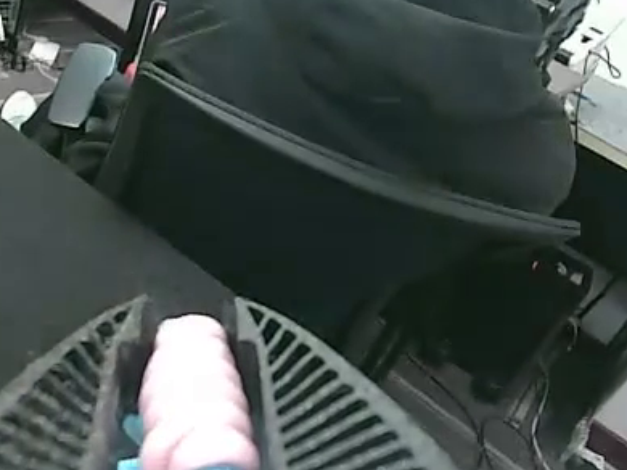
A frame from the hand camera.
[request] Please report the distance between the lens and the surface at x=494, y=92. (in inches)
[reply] Depth: 28.2 in.
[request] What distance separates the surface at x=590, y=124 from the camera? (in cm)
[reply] 161.7 cm from the camera.
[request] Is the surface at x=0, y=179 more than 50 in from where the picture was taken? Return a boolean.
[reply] false
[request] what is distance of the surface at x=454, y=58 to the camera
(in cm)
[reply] Depth: 68.4 cm.
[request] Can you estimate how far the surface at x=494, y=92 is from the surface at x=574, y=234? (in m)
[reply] That's roughly 0.177 m.
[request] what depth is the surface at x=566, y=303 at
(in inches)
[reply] The depth is 69.2 in.
